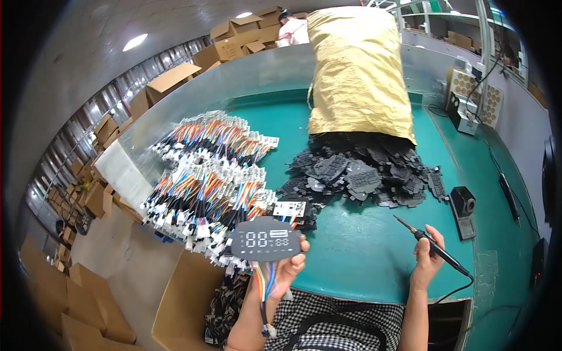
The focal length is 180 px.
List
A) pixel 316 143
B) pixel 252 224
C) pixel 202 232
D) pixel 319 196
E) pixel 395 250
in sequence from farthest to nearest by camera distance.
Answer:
pixel 316 143 > pixel 319 196 > pixel 202 232 > pixel 395 250 > pixel 252 224

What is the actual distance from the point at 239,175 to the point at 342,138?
34.8 cm

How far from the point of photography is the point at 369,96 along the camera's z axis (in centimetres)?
44.4

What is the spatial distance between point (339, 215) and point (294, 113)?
90.7cm

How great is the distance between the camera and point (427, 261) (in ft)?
0.73

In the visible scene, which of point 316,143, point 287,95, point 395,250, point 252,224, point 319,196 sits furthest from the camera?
point 287,95

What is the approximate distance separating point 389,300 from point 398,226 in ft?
0.61

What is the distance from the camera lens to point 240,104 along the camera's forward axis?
113.3 centimetres

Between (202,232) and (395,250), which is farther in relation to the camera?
(202,232)

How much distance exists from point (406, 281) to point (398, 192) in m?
0.24

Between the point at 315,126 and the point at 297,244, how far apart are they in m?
0.43

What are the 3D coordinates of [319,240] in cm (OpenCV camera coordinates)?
(8.9, 14.2, 42.1)

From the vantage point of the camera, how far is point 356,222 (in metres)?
0.42

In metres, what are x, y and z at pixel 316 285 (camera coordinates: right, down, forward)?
(0.074, 0.228, 0.347)

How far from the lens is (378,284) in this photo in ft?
1.01

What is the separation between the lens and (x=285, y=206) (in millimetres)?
429

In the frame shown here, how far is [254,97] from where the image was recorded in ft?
3.72

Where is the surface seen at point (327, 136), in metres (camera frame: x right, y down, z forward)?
(0.149, -0.155, 0.582)

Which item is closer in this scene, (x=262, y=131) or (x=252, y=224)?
(x=252, y=224)

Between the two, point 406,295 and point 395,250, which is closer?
point 406,295

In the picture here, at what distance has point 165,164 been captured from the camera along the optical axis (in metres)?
0.79

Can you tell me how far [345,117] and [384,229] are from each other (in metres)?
0.33

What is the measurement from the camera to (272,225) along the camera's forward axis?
271mm
